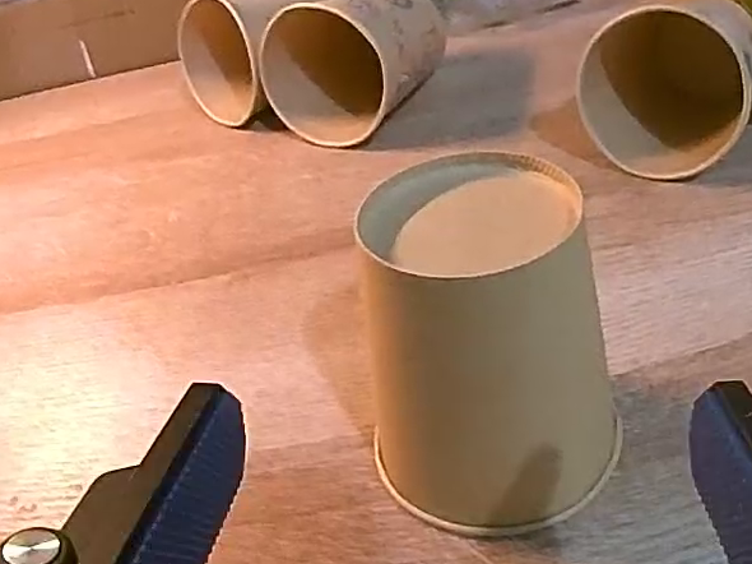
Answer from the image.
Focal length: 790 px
- Please work out how wide the upturned cup at 486,351 is. Answer in centimeters. Format: JSON
- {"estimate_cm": 5.5}
- Work out how long the upturned cup at 486,351 is. Answer in centimeters. Format: JSON
- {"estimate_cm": 9.7}
- How much distance separates the camera from the upturned cup at 486,351 (centimeters)? Format: JSON
- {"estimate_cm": 16.6}
